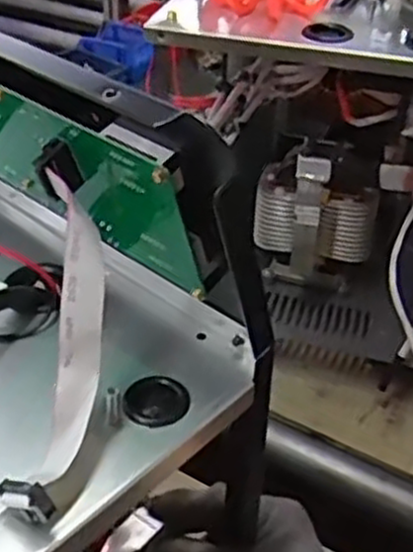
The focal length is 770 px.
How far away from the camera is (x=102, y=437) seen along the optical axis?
33.4 centimetres

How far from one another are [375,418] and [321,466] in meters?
0.072

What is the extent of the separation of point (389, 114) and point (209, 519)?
0.437 m

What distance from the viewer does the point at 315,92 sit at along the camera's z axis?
77.9 centimetres

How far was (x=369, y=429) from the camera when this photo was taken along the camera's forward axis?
2.468ft

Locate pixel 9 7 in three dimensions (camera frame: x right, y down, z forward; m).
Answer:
(-0.467, -0.634, 1.777)

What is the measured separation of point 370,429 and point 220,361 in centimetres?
41.1

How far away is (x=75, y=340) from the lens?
31.5 centimetres

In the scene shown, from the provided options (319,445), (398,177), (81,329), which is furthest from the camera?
(319,445)

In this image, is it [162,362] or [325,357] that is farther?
[325,357]

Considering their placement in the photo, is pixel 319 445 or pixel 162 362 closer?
pixel 162 362

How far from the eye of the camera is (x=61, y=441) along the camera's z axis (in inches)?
12.17

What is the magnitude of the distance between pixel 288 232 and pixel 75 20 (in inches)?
44.88

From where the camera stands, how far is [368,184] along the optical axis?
0.765 meters

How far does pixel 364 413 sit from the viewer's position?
0.766m

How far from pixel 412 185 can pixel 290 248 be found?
0.171m

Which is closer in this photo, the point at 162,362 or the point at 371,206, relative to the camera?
the point at 162,362

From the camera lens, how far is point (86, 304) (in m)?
0.314

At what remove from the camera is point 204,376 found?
390mm

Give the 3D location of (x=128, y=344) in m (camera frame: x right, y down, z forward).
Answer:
(-0.042, 0.037, 0.415)

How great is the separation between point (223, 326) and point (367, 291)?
0.474 m

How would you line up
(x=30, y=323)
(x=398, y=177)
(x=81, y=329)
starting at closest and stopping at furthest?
(x=81, y=329) → (x=30, y=323) → (x=398, y=177)

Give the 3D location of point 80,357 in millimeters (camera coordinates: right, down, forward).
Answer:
(-51, 33, 315)
